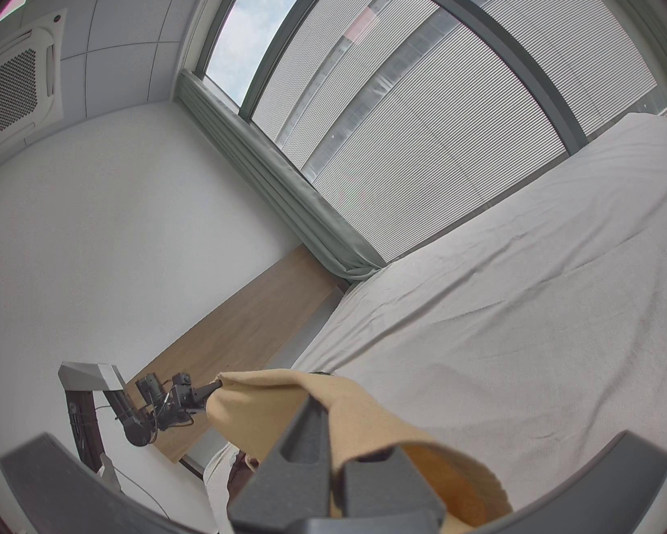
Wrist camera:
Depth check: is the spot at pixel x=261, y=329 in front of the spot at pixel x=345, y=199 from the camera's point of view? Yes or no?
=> Yes.
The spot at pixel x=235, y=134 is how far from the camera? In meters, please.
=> 1.330 metres.
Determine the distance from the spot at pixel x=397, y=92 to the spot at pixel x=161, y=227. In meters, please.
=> 1.525 metres.
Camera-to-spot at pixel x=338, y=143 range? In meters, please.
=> 1.181 metres.
